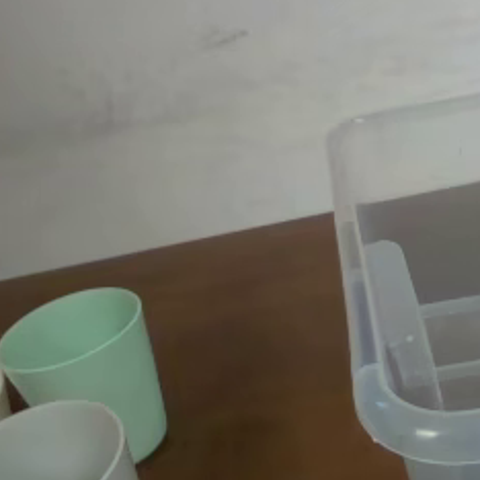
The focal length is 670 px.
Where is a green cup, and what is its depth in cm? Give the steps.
Position in the image: (101, 368)
Edge pixels: (24, 395), (154, 365)
Apparent size = √((154 − 24)² + (395 − 365)²) = 133 px
True size ≈ 6.5 cm
Distance = focal length × true size ÷ apparent size = 670 × 6.5 ÷ 133 = 32.7 cm
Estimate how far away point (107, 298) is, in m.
0.370
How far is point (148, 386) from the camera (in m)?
0.361
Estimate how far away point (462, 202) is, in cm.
39.8
